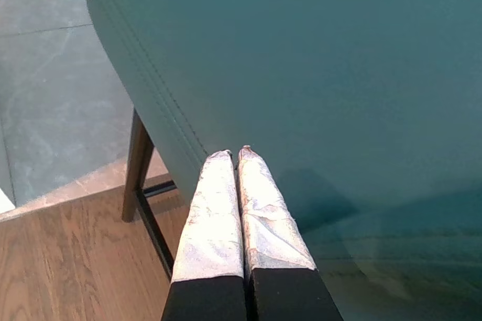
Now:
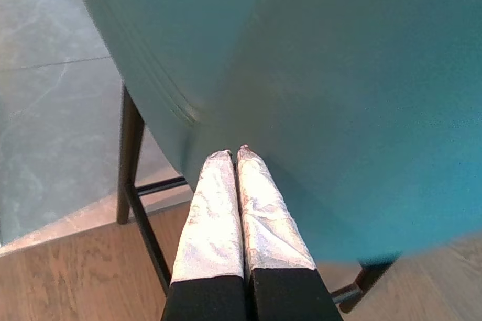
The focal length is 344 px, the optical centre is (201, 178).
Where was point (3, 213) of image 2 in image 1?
[15, 177]
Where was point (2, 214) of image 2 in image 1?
[15, 178]
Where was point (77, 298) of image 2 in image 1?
[90, 256]
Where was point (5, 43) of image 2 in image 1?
[7, 7]
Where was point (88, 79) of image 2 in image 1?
[93, 44]
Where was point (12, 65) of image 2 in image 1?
[16, 30]
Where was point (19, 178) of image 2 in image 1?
[29, 143]
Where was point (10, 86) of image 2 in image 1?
[14, 51]
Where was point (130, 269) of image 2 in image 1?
[139, 230]
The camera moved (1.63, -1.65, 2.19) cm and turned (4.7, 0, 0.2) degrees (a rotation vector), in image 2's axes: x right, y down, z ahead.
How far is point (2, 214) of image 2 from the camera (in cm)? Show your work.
Same point in image 1: (15, 178)
Lens distortion: small
Without the rotation = (15, 178) rotated by (-4.7, 0, -0.2) degrees = (14, 207)
Disparity in x = 14 - 2 = 12 px
Pixels from centre = 14 - 201 = -187 px
Depth = (focal length * move right - pixels from centre * move ahead) / disparity = (344 * 1.63 - (-187) * 2.19) / 12 = (560.72 - (-409.53)) / 12 = 970.25 / 12 = 80.9 cm
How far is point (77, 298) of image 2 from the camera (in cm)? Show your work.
Same point in image 1: (90, 256)
Lens distortion: small
Without the rotation = (90, 256) rotated by (-4.7, 0, -0.2) degrees = (88, 287)
Disparity in x = 88 - 77 = 11 px
Pixels from centre = 88 - 201 = -113 px
Depth = (focal length * move right - pixels from centre * move ahead) / disparity = (344 * 1.63 - (-113) * 2.19) / 11 = (560.72 - (-247.47)) / 11 = 808.19 / 11 = 73.5 cm
